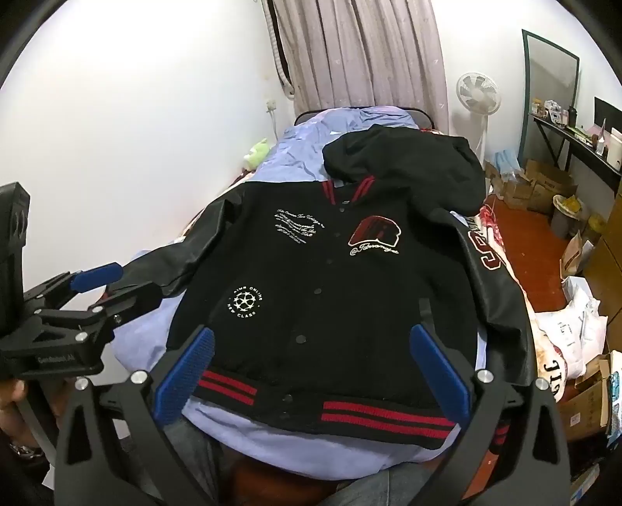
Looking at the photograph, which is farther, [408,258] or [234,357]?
[408,258]

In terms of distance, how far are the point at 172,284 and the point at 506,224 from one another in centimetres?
181.5

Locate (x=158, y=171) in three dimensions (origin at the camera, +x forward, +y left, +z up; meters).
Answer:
(0.751, 0.599, 0.341)

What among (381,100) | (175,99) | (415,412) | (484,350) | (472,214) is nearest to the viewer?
(415,412)

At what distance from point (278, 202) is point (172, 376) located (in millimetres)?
613

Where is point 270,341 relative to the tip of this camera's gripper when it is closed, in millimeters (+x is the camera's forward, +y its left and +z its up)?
(212, 62, -87)

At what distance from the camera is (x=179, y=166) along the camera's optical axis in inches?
33.64

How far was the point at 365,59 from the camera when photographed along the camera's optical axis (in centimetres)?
126.9

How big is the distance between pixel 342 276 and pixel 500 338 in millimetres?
319

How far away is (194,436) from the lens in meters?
0.339

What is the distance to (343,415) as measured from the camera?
256 mm

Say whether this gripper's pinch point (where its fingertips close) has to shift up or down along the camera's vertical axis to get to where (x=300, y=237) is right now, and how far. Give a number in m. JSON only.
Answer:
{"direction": "up", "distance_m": 0.088}

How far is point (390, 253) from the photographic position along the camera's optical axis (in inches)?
19.14

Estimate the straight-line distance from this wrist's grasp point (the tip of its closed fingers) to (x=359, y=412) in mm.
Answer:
208

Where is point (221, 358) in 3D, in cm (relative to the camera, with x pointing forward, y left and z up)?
(33.0, 13.9, -15.6)

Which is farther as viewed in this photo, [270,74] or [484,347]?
[270,74]

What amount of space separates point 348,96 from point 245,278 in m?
1.731

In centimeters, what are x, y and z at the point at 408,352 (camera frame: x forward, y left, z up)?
(28.9, -13.2, -12.8)

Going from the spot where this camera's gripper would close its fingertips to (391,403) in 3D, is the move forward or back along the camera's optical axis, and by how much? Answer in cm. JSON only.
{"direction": "forward", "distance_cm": 11.8}

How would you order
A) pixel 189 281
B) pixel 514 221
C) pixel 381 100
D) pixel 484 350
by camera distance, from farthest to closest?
pixel 381 100, pixel 514 221, pixel 189 281, pixel 484 350

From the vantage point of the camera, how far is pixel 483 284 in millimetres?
331

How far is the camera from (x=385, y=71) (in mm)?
1300

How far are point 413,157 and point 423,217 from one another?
255 mm

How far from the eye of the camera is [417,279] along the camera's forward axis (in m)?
0.419

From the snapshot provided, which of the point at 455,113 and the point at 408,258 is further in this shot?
the point at 455,113

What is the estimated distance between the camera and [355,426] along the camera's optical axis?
0.243 m

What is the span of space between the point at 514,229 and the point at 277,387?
5.587 ft
